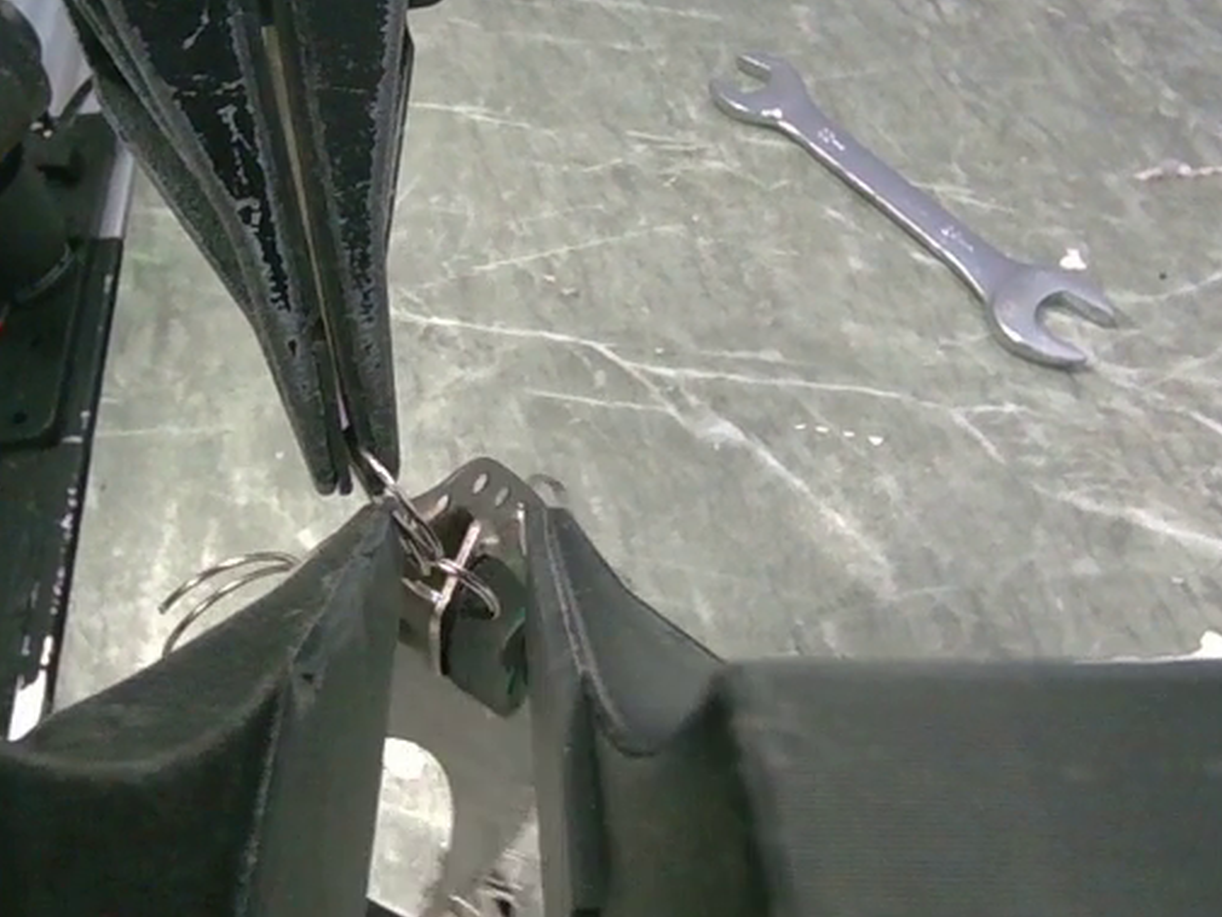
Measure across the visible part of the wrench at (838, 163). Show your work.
Physical size ≈ 19.5 cm
Endpoints: (721, 79), (1042, 309)
Apparent size = √((1042 − 721)² + (309 − 79)²) = 395 px
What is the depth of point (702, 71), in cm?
54.8
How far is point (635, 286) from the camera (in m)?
0.471
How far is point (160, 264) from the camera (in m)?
0.499
